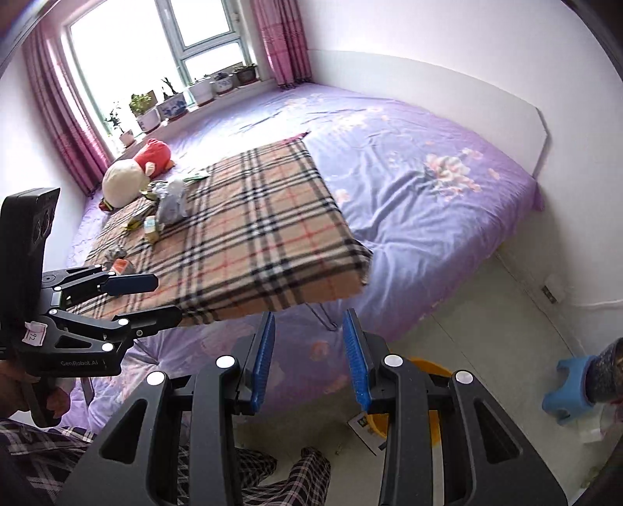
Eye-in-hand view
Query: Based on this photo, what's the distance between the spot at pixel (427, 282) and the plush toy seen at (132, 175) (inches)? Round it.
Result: ~55 in.
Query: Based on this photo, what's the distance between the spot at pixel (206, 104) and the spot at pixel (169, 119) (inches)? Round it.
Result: ~13 in.
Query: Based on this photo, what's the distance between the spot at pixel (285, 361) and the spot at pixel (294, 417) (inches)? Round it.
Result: ~19 in.
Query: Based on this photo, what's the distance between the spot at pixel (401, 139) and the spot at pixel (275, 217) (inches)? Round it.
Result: ~33 in.
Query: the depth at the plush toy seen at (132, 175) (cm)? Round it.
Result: ~98 cm.
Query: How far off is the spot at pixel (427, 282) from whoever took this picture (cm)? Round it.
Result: ~49 cm.
